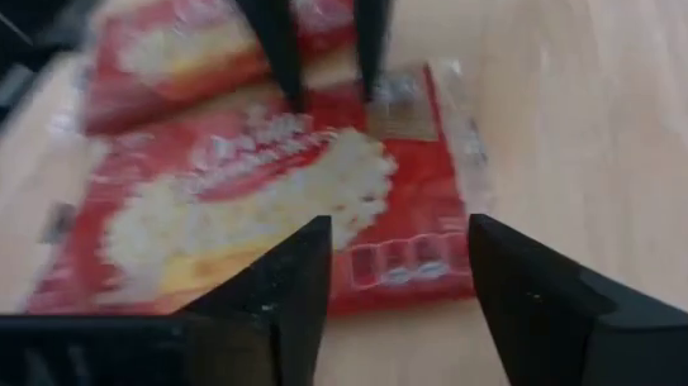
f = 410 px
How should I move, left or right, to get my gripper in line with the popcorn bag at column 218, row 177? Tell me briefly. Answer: Relative to my fingers, the popcorn bag at column 218, row 177 is on my left.
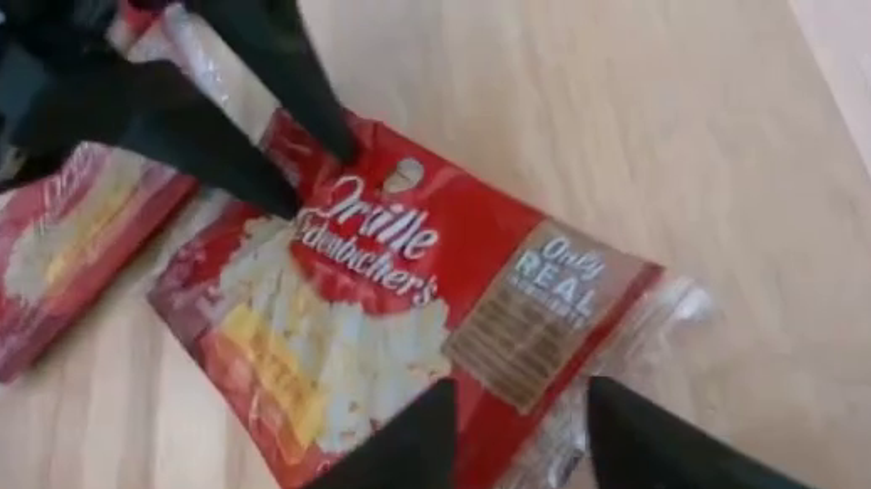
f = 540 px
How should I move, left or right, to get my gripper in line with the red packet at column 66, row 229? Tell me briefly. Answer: Relative to my fingers, the red packet at column 66, row 229 is on my left.
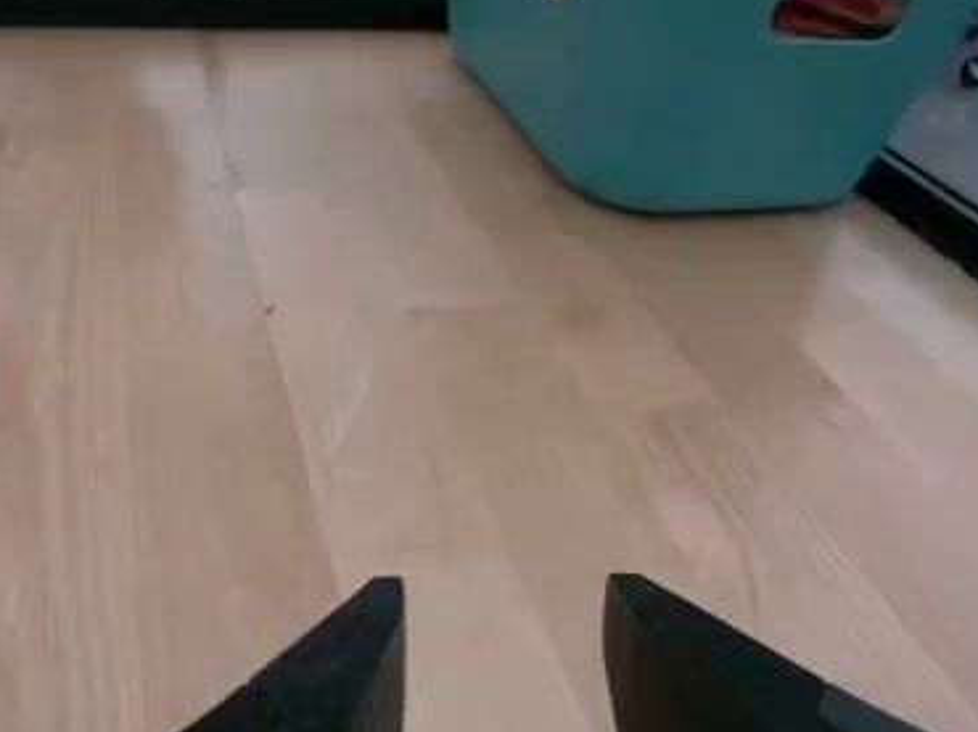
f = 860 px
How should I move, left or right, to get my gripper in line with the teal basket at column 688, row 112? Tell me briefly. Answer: Relative to my fingers, the teal basket at column 688, row 112 is on my right.
